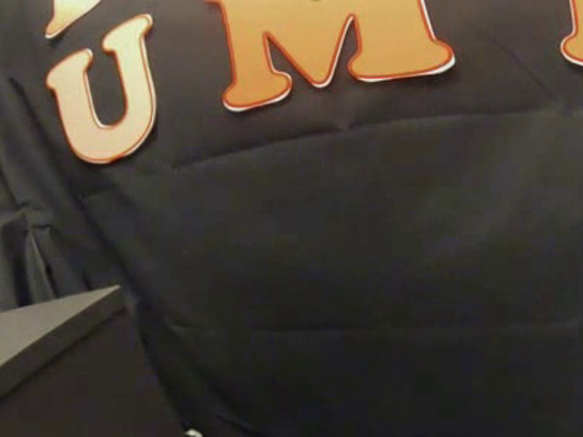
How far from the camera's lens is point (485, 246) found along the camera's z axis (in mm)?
694

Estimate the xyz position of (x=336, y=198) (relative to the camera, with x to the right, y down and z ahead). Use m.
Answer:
(0.073, -0.039, 0.779)

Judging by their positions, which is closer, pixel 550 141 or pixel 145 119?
pixel 550 141

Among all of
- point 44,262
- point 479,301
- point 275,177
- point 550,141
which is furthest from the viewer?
point 44,262

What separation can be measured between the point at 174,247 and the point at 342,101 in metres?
0.464

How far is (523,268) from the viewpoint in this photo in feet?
2.212

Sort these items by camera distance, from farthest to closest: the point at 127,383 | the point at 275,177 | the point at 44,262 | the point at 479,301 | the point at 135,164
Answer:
the point at 44,262
the point at 135,164
the point at 275,177
the point at 479,301
the point at 127,383

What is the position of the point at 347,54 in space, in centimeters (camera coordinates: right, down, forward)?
(6.9, -30.9, 71.7)

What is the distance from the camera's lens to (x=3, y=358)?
0.223 metres

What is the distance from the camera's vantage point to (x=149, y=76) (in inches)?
33.69

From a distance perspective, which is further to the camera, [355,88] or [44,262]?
[44,262]

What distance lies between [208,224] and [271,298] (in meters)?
0.204

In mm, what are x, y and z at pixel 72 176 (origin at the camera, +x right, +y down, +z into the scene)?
(-514, -149, 1015)

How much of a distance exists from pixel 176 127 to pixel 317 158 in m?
0.291

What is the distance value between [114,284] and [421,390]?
77.0 centimetres

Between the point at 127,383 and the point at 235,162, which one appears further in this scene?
the point at 235,162

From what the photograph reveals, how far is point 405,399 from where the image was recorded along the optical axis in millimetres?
820

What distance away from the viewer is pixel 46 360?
0.243 metres

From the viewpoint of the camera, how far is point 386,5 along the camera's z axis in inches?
26.56

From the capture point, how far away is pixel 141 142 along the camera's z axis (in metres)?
0.899

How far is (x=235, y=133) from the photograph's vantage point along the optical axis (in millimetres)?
822

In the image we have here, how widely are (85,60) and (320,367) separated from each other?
92.6 cm

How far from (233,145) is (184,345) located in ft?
1.766
